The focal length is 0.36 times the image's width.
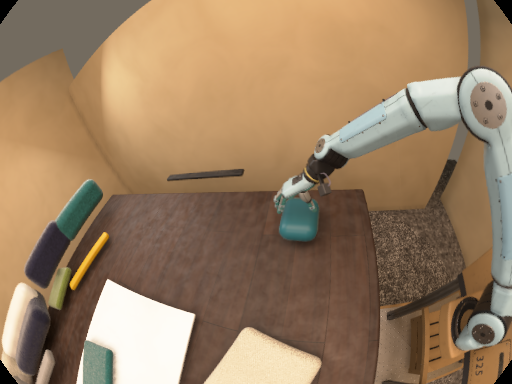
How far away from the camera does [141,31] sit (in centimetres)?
69.4

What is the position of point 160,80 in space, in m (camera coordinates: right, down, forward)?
(-0.640, -0.747, 0.962)

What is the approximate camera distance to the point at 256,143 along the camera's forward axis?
1.203m

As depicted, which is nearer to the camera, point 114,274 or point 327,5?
point 327,5

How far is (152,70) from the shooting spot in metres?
0.909

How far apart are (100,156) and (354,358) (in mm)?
2625

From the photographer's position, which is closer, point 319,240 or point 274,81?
point 319,240

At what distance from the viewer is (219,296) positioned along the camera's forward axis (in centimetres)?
55.1

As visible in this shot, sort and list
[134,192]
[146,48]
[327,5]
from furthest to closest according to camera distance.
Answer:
[134,192] → [146,48] → [327,5]

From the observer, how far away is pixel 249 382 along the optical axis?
0.961ft

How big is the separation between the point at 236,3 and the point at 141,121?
1129mm

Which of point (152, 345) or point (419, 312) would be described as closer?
point (152, 345)

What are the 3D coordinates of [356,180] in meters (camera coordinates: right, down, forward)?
(0.742, -0.085, 1.221)

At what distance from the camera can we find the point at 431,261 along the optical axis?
886mm

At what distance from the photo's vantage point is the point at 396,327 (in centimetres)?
60.7

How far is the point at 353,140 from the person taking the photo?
0.328 meters

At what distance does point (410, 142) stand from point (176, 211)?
150.9 cm

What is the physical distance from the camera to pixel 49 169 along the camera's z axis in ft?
3.203

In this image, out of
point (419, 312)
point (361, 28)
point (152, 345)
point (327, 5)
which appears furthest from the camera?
point (419, 312)

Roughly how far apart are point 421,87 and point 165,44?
4.109 ft

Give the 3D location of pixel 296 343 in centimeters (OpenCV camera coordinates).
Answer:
(11.5, 42.9, 38.9)

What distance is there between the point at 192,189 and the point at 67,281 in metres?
1.365

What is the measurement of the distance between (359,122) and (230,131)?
0.984m
